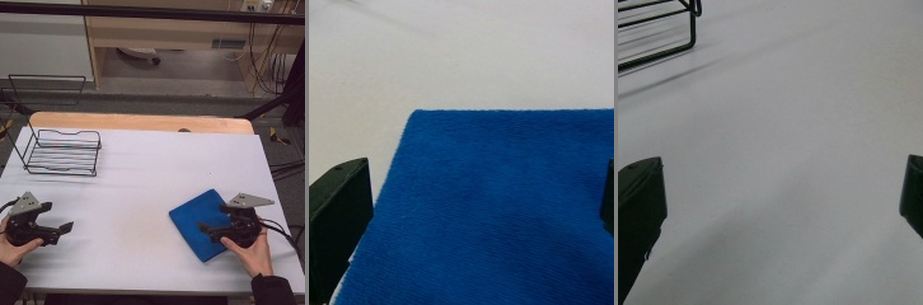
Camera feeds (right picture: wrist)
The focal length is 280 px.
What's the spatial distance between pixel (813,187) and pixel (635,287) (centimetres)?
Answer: ~9.9 cm.
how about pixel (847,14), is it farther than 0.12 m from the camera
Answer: Yes.
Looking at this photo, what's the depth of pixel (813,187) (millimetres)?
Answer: ~156 mm.
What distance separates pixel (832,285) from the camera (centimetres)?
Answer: ~12.5 cm.
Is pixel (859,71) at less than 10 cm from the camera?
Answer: No.
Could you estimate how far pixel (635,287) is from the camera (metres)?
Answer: ~0.111 m.
